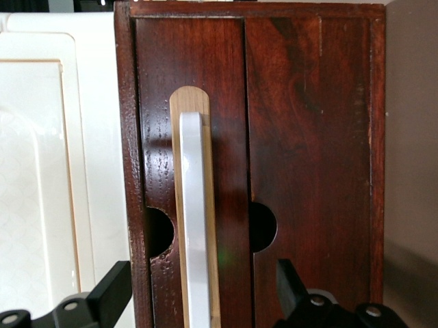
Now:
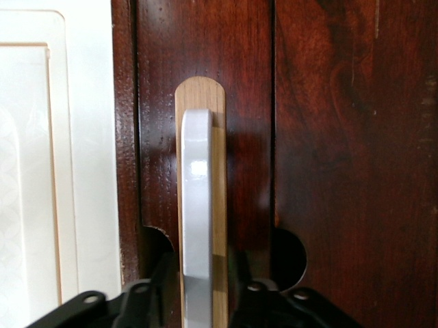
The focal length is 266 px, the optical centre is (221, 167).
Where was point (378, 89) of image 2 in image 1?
[323, 94]
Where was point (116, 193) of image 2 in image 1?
[123, 181]
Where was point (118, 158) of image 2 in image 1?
[124, 152]
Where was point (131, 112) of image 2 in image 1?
[133, 115]
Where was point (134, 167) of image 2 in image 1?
[137, 160]
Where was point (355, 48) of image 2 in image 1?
[306, 63]
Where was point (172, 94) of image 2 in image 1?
[166, 100]
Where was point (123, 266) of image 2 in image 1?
[131, 241]
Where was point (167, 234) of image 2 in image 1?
[166, 213]
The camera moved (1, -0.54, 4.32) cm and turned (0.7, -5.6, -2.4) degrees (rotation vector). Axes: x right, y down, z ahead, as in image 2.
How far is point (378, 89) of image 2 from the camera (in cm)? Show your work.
Match in image 1: (323, 94)
Lens distortion: small
Without the rotation = (323, 94) rotated by (-0.7, 5.6, 2.4) degrees = (357, 99)
Parallax in x = 357 - 378 = -21 px
Pixels from centre = 357 - 221 = 136 px
Depth = (focal length * move right - pixels from centre * move ahead) / parallax = (266 * 1 - 136 * 4.32) / (-21) = (266 - 587.52) / (-21) = -321.52 / (-21) = 15.3 cm
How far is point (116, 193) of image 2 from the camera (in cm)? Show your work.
Match in image 1: (123, 181)
Lens distortion: small
Without the rotation = (123, 181) rotated by (-0.7, 5.6, 2.4) degrees = (151, 180)
Parallax in x = 151 - 116 = 35 px
Pixels from centre = 151 - 221 = -70 px
Depth = (focal length * move right - pixels from centre * move ahead) / parallax = (266 * 1 - (-70) * 4.32) / 35 = (266 - (-302.4)) / 35 = 568.4 / 35 = 16.2 cm
